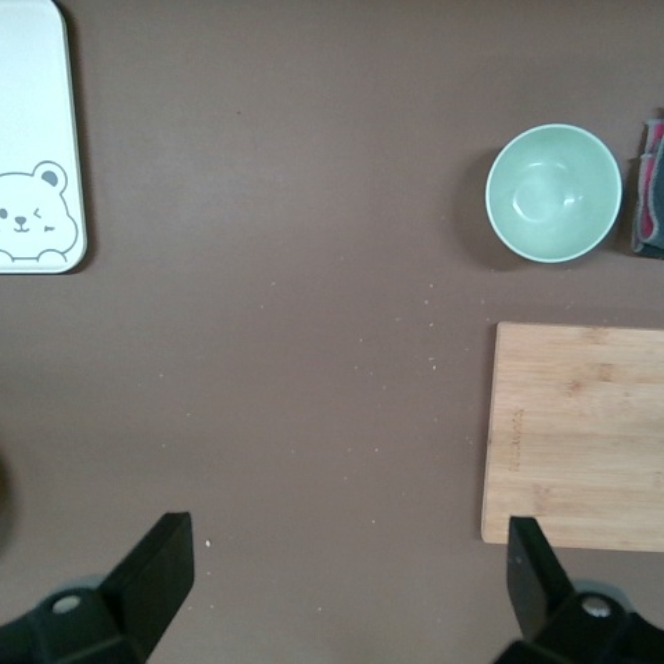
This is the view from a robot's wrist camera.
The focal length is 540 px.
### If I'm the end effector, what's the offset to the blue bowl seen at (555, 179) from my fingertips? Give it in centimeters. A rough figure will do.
right 17, up 17, forward 36

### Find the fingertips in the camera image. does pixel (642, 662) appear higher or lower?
lower

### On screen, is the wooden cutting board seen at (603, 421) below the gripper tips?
no

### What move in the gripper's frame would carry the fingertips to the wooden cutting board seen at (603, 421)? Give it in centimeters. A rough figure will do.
right 23, down 7, forward 38

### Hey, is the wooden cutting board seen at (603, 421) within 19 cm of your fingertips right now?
no

